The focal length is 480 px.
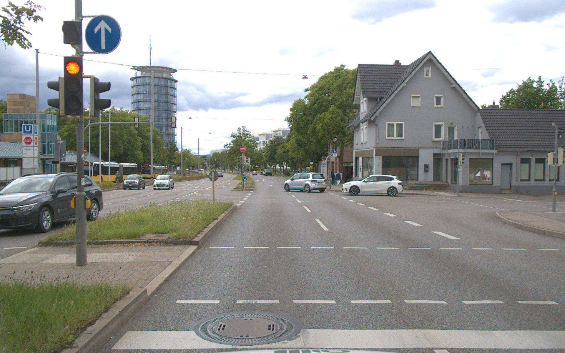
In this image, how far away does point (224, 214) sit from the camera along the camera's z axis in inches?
608

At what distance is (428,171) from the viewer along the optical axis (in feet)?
144

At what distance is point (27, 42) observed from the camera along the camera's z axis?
134 inches

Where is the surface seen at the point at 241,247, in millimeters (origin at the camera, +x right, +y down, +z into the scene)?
(-957, 1472, 9899)

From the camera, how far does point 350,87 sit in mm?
60024

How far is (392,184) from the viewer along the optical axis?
33.9m

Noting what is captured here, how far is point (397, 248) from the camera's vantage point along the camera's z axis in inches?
391

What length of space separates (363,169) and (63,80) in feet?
146

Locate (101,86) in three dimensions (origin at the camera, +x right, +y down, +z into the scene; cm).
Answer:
(-293, -131, 751)

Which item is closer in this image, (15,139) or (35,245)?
(35,245)

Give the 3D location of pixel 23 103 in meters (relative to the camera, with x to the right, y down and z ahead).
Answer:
(-35.88, -9.17, 64.66)

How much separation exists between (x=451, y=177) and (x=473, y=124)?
5.53m

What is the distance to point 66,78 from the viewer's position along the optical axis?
24.3 feet

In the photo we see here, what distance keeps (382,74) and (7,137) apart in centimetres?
4902

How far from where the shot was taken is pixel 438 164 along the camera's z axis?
44.7m

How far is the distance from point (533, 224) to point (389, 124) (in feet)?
100

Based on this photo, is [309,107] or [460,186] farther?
[309,107]

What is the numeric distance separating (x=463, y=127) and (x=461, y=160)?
804 cm

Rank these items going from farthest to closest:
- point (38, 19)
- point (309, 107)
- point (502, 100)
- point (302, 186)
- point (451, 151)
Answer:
1. point (309, 107)
2. point (502, 100)
3. point (451, 151)
4. point (302, 186)
5. point (38, 19)

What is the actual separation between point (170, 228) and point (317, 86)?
53.0m

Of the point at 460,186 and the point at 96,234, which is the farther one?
the point at 460,186

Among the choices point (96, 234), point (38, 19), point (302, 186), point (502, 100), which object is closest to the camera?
point (38, 19)

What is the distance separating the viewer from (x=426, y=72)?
4641 centimetres
